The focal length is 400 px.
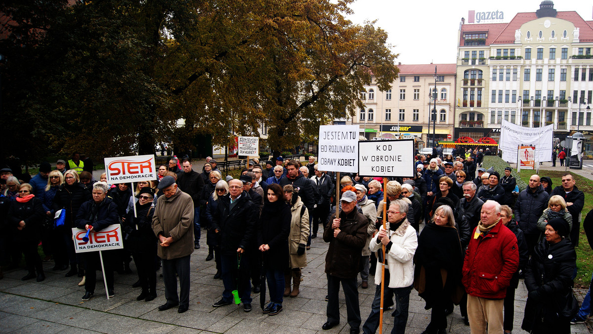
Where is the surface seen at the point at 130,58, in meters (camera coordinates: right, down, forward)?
(-5.11, -3.34, 12.20)

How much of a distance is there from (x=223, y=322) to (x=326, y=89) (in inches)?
925

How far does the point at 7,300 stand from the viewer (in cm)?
674

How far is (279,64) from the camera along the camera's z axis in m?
24.1

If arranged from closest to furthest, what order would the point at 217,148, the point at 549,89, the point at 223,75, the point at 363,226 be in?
the point at 363,226, the point at 223,75, the point at 217,148, the point at 549,89

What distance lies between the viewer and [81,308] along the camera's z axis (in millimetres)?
6422

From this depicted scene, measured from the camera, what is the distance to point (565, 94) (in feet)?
218

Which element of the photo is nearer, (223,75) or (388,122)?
(223,75)

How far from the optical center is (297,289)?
6836 millimetres

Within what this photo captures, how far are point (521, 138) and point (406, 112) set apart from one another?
57402mm

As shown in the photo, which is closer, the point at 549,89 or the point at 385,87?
the point at 385,87

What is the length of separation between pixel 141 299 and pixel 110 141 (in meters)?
11.1

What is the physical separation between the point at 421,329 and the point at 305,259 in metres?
2.08

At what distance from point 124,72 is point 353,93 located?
787 inches

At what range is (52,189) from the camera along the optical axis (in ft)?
27.6

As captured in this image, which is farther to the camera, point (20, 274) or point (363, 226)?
point (20, 274)

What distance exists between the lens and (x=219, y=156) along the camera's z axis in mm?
50656

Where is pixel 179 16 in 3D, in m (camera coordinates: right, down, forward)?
(-4.41, -5.68, 14.92)

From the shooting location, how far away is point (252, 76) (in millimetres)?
19656

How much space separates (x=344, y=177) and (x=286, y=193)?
3134mm

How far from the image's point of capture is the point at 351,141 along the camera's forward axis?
6.18 metres

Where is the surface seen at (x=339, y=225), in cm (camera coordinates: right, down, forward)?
(59, 80, 544)

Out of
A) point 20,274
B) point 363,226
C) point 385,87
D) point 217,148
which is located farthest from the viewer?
point 385,87
